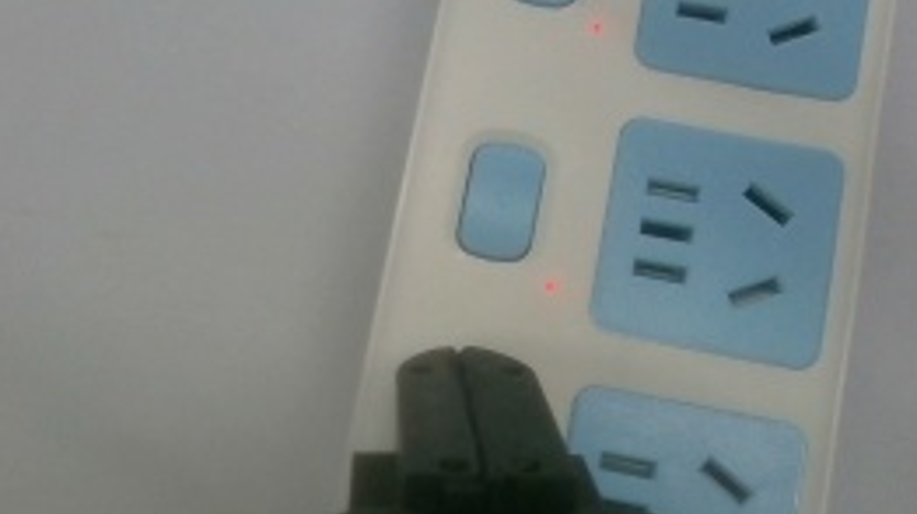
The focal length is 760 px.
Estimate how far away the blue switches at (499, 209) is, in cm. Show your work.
True span ≈ 1.9 cm
Opposite edges: (490, 256), (513, 143)
Apparent span = √((513 - 490)² + (256 - 143)²) = 115 px
Depth = focal length × true span / apparent span = 760 × 1.9 / 115 = 12.6 cm
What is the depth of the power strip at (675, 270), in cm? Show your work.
True span ≈ 7.1 cm
Opposite edges: (392, 230), (856, 297)
Apparent span = √((856 - 392)² + (297 - 230)²) = 469 px
Depth = focal length × true span / apparent span = 760 × 7.1 / 469 = 11.5 cm
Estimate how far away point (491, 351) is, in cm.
11.6
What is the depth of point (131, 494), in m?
0.143
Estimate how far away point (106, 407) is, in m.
0.145
